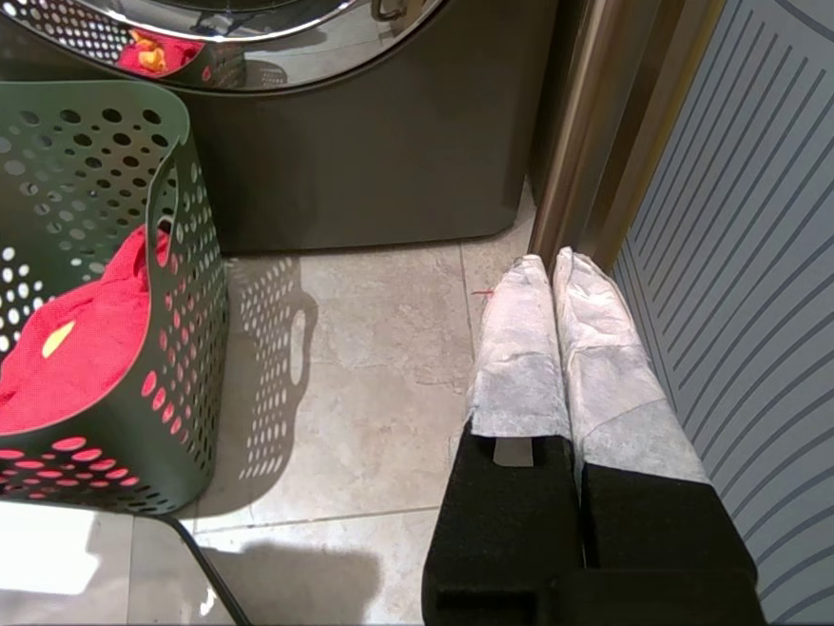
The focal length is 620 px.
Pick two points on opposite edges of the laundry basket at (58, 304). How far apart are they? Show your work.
Actual span ≈ 40.3 cm
Edges: (58, 83), (58, 501)
Span in the image = 501 − 83 = 418 px
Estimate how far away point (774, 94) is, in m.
0.251
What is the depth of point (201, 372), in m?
0.632
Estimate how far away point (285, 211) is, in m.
0.806
